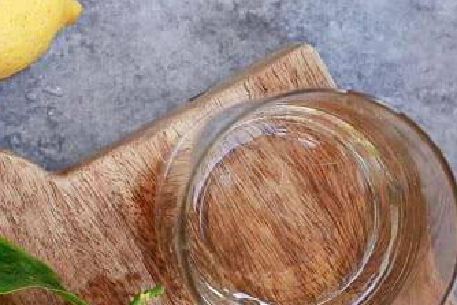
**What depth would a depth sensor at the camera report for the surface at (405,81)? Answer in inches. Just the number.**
23.0

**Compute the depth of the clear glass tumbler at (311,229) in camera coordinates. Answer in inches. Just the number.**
21.1

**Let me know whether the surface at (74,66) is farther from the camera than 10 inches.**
Yep

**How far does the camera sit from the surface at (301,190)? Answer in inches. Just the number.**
21.1

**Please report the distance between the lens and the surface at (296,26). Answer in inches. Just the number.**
22.8

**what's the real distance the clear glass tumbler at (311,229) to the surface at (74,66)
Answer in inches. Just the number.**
4.2

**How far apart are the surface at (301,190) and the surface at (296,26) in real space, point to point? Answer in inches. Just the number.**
2.8

